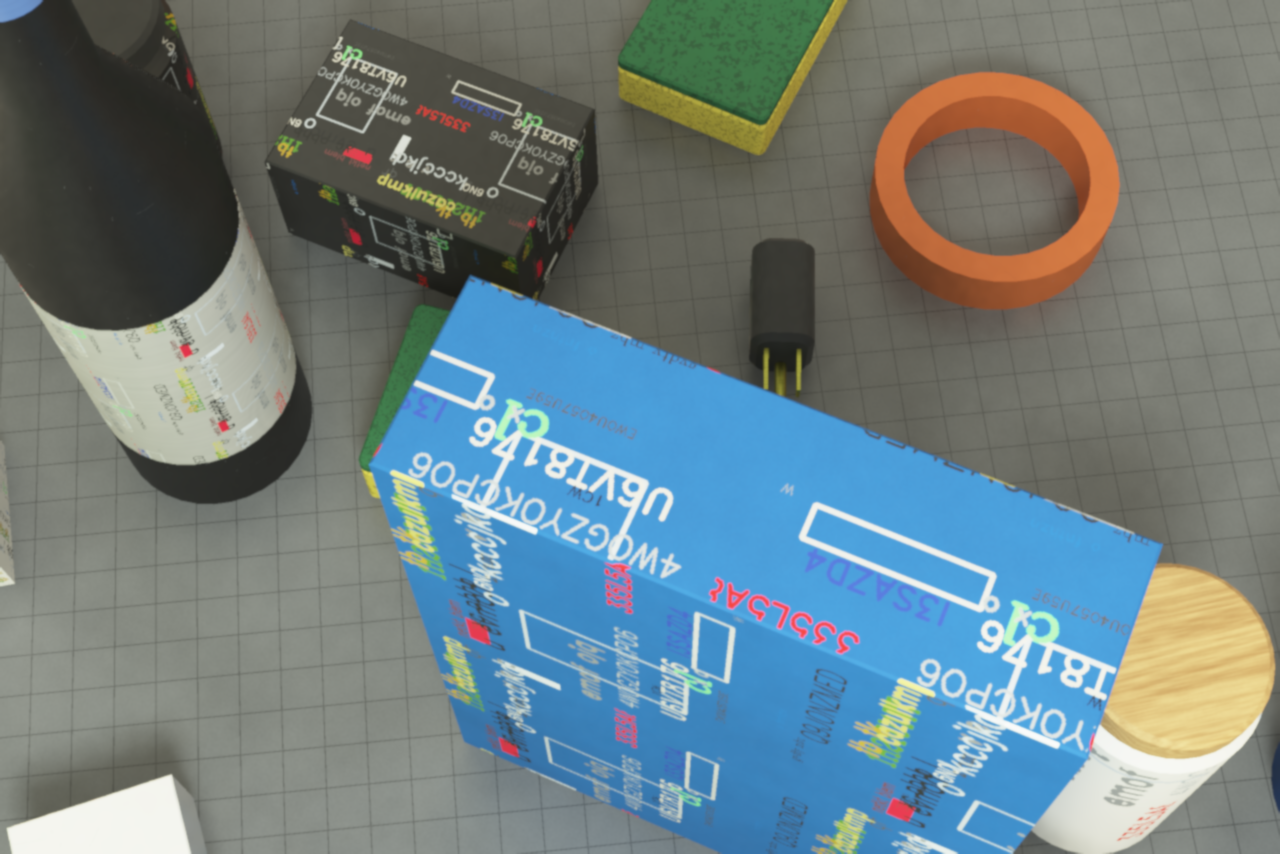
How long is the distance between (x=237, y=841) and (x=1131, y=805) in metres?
0.32

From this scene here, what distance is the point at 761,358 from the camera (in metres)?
0.77

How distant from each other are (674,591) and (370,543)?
1.012 ft

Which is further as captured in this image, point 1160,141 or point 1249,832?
point 1160,141

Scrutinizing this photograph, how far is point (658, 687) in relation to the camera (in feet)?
1.80

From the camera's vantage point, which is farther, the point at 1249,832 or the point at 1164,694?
the point at 1249,832

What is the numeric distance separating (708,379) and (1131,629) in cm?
11.9

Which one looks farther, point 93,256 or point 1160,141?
point 1160,141

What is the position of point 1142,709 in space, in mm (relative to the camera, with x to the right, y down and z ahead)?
(149, 84, 579)

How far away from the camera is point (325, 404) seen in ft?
2.56

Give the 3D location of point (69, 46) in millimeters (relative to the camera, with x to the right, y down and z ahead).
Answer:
(-157, -105, 537)

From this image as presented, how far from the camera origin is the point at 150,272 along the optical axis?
0.60 meters

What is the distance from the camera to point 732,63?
2.658 feet

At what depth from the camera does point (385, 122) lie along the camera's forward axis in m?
0.77

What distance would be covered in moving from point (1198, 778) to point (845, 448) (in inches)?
7.99

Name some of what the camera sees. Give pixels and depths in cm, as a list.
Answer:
- charger (782, 309): 76.0 cm
- box (434, 166): 75.9 cm

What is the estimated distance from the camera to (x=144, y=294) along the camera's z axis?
0.61 m

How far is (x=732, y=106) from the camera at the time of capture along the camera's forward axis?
802 mm
